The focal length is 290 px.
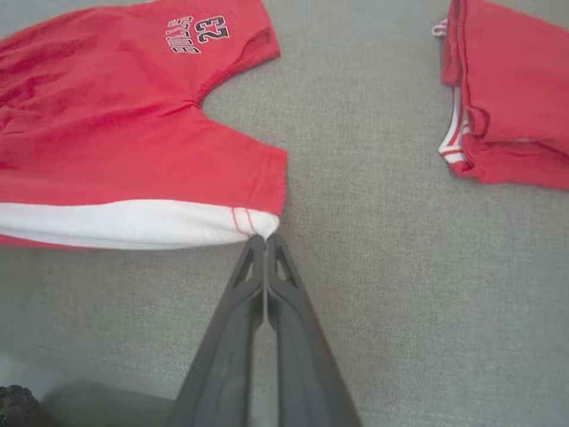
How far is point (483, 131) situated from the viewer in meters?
0.213

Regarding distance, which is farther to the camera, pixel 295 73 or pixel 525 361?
pixel 295 73

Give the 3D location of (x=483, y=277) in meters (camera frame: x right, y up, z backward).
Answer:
(0.138, -0.045, -0.200)

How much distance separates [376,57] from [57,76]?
1.020 feet

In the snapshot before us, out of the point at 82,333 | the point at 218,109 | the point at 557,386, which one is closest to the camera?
the point at 557,386

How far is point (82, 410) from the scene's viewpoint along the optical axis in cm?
18.7

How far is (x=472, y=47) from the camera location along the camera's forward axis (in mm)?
246

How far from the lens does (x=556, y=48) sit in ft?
0.823

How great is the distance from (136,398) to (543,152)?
1.119 feet

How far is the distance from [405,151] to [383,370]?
0.164 m

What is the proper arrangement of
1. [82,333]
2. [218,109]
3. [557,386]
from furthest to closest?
[218,109], [82,333], [557,386]

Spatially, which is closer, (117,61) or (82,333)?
(82,333)

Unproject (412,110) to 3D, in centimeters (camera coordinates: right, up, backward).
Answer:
(10.7, 8.6, -25.3)

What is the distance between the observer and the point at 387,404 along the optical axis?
0.174 metres

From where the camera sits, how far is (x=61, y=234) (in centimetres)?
18.9

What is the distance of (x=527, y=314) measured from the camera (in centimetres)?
18.8

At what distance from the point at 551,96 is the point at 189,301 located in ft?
1.017

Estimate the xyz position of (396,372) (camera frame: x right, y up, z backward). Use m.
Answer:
(0.072, -0.102, -0.180)

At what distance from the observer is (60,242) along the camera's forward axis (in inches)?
7.57

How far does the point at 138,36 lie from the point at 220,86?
11.1 centimetres

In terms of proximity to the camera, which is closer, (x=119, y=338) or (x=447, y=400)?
(x=447, y=400)

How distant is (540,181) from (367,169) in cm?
12.5

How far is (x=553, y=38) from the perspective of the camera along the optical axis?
0.258m
